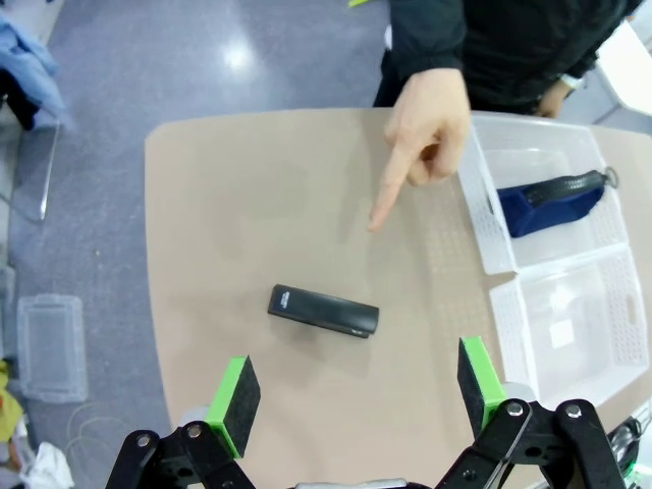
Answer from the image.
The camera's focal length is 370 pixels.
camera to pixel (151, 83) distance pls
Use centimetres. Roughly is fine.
roughly 142 cm
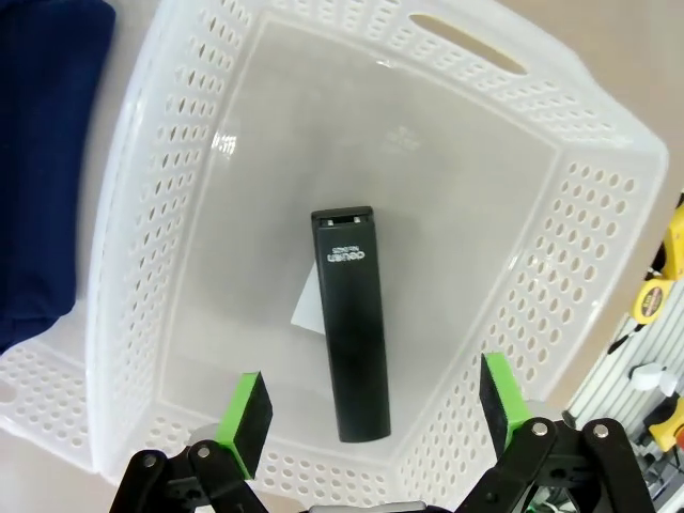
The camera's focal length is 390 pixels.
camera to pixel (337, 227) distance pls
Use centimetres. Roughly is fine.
roughly 17 cm
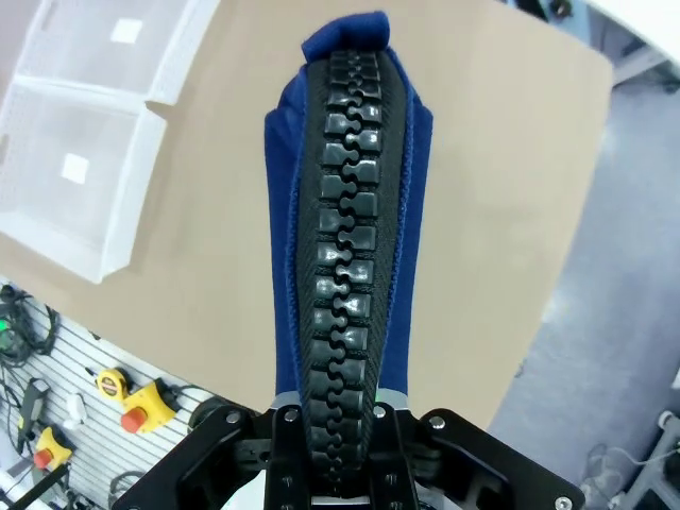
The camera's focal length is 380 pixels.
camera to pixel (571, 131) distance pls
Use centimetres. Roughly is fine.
roughly 39 cm
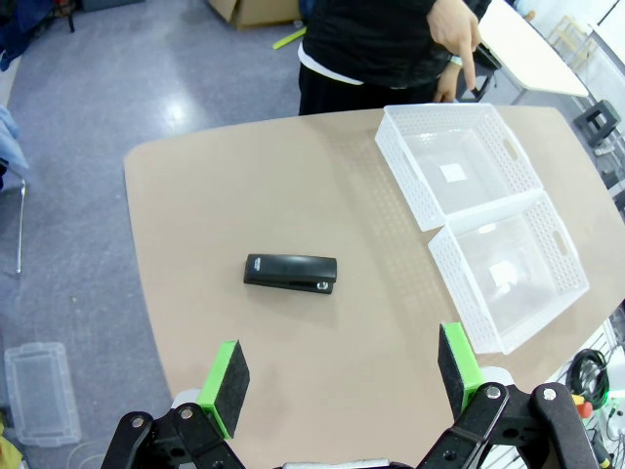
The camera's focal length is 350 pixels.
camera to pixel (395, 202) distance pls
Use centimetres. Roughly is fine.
roughly 57 cm
